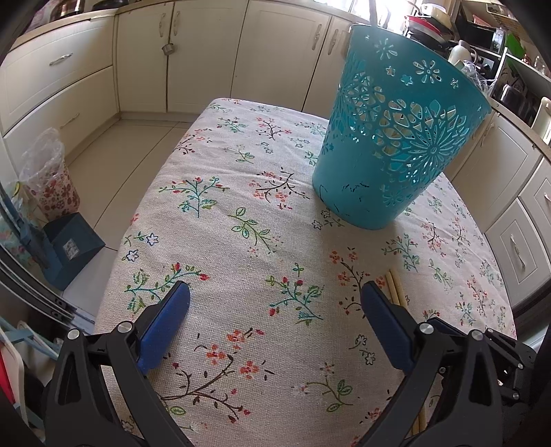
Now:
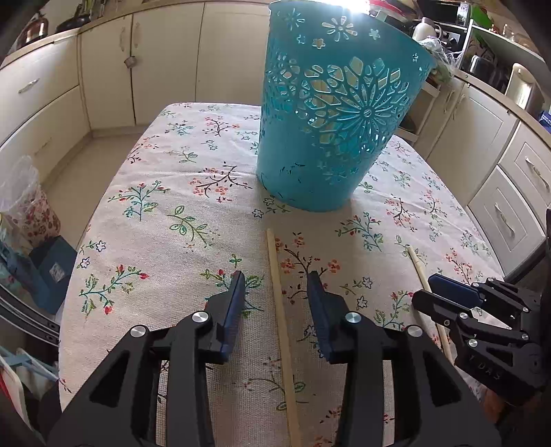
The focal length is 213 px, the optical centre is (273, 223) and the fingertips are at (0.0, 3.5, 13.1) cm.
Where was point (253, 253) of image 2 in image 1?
[314, 263]
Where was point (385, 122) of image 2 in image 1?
[444, 159]
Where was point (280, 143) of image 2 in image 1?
[349, 161]
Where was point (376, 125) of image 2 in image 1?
[436, 161]
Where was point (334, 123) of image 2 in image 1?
[405, 154]
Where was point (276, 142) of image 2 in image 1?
[345, 159]
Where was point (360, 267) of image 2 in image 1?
[401, 285]
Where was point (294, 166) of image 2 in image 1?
[359, 186]
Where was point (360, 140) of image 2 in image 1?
[421, 172]
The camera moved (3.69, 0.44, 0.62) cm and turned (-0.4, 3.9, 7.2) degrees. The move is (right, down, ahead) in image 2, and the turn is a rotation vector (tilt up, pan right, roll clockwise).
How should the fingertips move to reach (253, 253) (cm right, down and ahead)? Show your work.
In image 1: (314, 263)
Lens distortion: small
Corrected for the turn = (314, 263) rotated by (0.4, -3.9, -7.2) degrees = (304, 257)
Disparity in x = 304 - 253 = 51 px
Pixels from centre = 304 - 273 = 31 px
Depth = (focal length · move right - pixels from centre · move ahead) / disparity = (213 · 3.69 - 31 · 0.62) / 51 = (785.97 - 19.22) / 51 = 766.75 / 51 = 15.0 cm
Right of the camera = (x - centre x) · depth / focal length = (253 - 273) · 15.0 / 213 = -1.4 cm
Down from the camera = (y - centre y) · depth / focal length = (253 - 223) · 15.0 / 213 = 2.1 cm
Offset = (right, down, depth) - fingertips = (-1.4, 2.1, 15.0) - (0.0, 3.5, 13.1) = (-1.4, -1.4, 1.9) cm
Between the fingers? no
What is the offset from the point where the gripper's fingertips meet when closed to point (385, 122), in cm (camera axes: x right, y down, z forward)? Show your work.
In image 1: (444, 159)
Lens distortion: too large to triangulate
Depth ≈ 11.6 cm
Right of the camera ≈ 7.5 cm
Down from the camera ≈ -6.8 cm
Offset = (right, down, depth) - fingertips = (7.5, -6.8, 11.6) - (0.0, 3.5, 13.1) = (7.5, -10.3, -1.5) cm
Between the fingers? no
